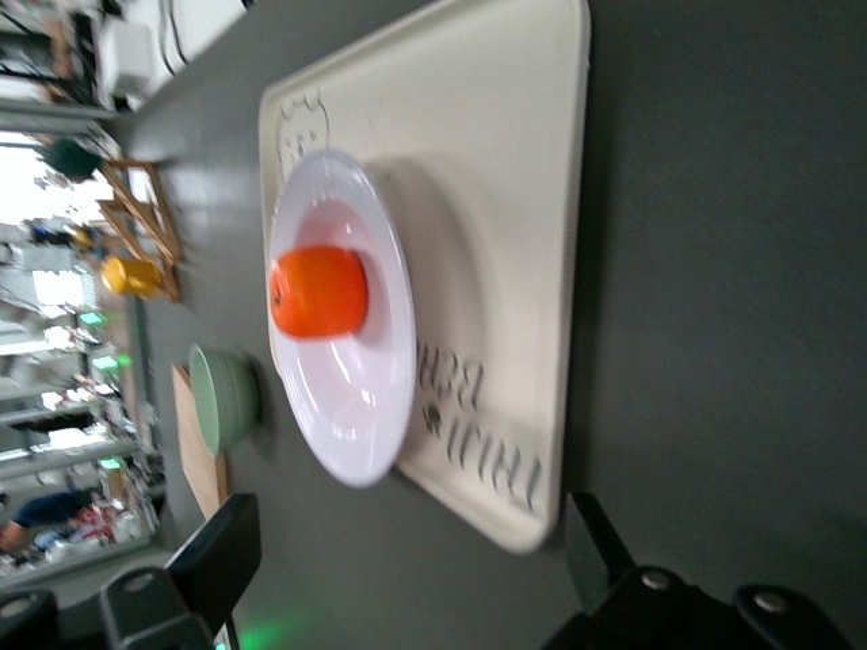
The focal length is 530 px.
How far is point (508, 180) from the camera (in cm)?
24.5
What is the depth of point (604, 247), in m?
0.21
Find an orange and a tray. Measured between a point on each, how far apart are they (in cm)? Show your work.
Orange: at (320, 290), depth ≈ 34.2 cm
Tray: at (501, 202), depth ≈ 25.1 cm
Gap in the image plane ≈ 11.3 cm
Depth gap = 34.2 − 25.1 = 9.1 cm
Straight-line distance = √(gap in the image plane² + depth gap²) = √(11.3² + 9.1²) = 14.5 cm
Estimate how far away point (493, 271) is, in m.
0.26
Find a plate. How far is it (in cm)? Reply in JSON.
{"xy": [379, 393], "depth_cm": 36.6}
